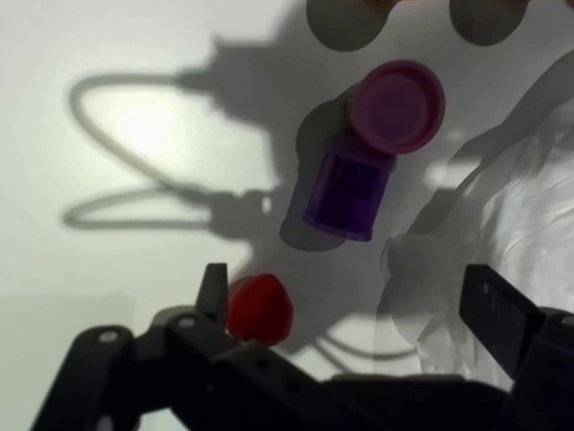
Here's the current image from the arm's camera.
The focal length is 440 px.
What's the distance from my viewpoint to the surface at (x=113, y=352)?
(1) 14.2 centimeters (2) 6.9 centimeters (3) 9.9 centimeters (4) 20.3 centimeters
(3) 9.9 centimeters
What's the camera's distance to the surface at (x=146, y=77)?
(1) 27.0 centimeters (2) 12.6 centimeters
(1) 27.0 centimeters
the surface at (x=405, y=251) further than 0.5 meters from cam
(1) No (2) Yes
(1) No
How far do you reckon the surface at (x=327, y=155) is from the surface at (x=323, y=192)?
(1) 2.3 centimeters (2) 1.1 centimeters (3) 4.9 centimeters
(1) 2.3 centimeters
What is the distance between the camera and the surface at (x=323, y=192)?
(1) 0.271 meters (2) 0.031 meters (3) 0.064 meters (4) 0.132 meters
(1) 0.271 meters
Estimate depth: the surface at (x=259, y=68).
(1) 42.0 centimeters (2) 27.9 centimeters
(2) 27.9 centimeters
